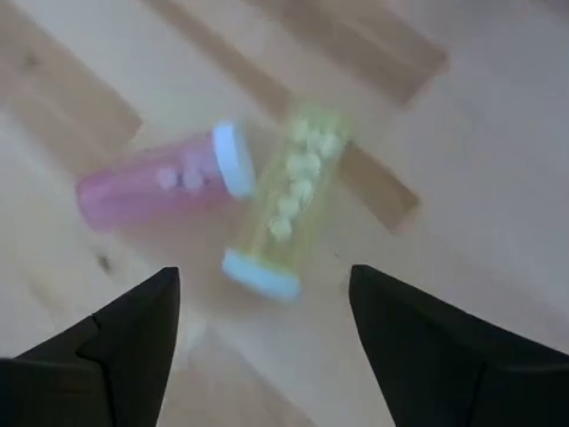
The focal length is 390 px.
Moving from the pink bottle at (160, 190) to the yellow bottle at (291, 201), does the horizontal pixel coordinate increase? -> yes
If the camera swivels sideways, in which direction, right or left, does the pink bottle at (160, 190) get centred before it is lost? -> left
